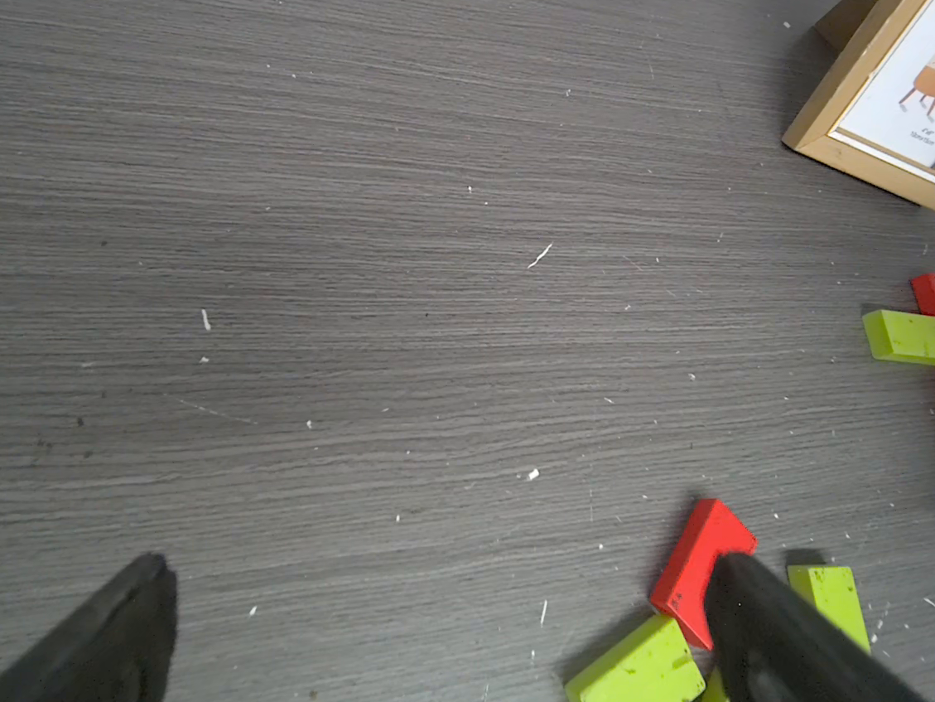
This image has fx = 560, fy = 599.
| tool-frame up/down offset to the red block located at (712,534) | Down 14.9 cm |
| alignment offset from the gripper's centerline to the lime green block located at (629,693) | Right 8.7 cm and down 17.6 cm |
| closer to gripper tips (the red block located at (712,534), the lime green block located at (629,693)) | The lime green block |
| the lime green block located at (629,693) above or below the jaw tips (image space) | Below |
